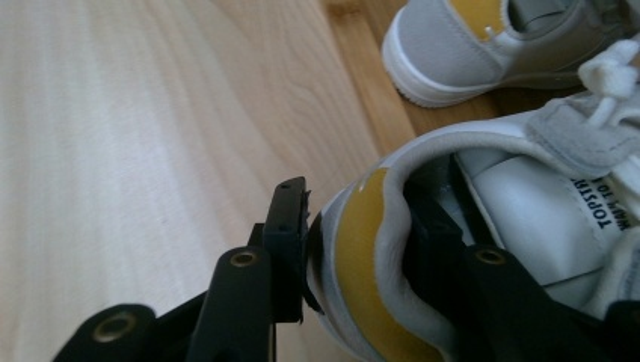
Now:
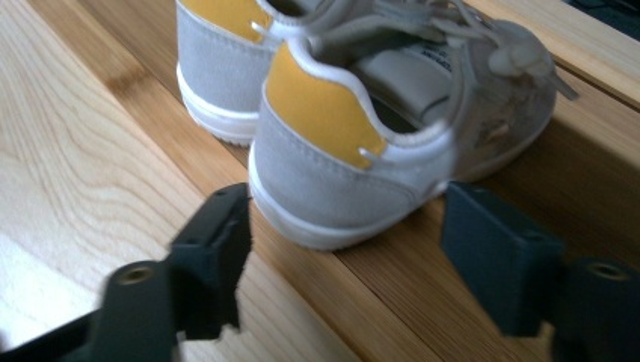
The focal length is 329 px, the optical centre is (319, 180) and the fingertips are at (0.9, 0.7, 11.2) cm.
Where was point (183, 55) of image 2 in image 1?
[411, 20]
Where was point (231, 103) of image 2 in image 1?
[428, 70]
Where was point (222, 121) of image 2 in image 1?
[411, 79]
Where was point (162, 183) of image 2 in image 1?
[341, 101]
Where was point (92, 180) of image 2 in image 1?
[295, 78]
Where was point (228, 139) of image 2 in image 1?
[405, 92]
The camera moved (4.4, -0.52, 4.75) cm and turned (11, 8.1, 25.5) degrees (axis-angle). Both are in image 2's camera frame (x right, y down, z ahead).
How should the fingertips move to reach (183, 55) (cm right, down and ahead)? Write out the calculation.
Same point in image 1: (411, 20)
Lens distortion: small
Without the rotation = (411, 20) rotated by (-11, -8.1, -25.5) degrees = (302, 81)
Shift in x = 302 - 183 = 119 px
Pixels from centre = 302 - 319 = -17 px
Depth = (focal length · move right - pixels from centre · move ahead) / shift = (329 · 4.4 - (-17) · 4.75) / 119 = (1447.6 - (-80.75)) / 119 = 1528.35 / 119 = 12.8 cm
Right of the camera = (x - centre x) · depth / focal length = (183 - 319) · 12.8 / 329 = -5.3 cm
Down from the camera = (y - centre y) · depth / focal length = (55 - 180) · 12.8 / 329 = -4.9 cm
From the fingertips = (right, down, depth) - fingertips = (-5.3, -4.9, 12.8) - (0.9, 0.7, 11.2) = (-6.2, -5.6, 1.6) cm
Between the fingers? no
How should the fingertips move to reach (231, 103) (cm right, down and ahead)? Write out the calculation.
Same point in image 1: (428, 70)
Lens distortion: small
Without the rotation = (428, 70) rotated by (-11, -8.1, -25.5) degrees = (336, 114)
Shift in x = 336 - 231 = 105 px
Pixels from centre = 336 - 319 = 17 px
Depth = (focal length · move right - pixels from centre · move ahead) / shift = (329 · 4.4 - 17 · 4.75) / 105 = (1447.6 - 80.75) / 105 = 1366.85 / 105 = 13.0 cm
Right of the camera = (x - centre x) · depth / focal length = (231 - 319) · 13.0 / 329 = -3.5 cm
Down from the camera = (y - centre y) · depth / focal length = (103 - 180) · 13.0 / 329 = -3.0 cm
From the fingertips = (right, down, depth) - fingertips = (-3.5, -3.0, 13.0) - (0.9, 0.7, 11.2) = (-4.4, -3.7, 1.8) cm
Between the fingers? no
